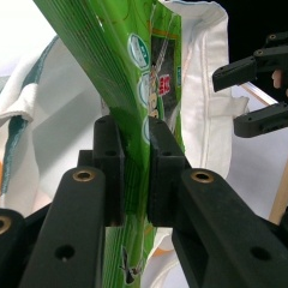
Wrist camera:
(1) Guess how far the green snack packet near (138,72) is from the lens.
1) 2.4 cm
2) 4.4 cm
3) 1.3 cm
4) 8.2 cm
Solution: 4)
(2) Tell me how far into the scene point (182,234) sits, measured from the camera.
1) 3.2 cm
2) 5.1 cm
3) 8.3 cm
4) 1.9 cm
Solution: 3)
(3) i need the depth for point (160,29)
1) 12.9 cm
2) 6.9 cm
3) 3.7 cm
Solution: 1)
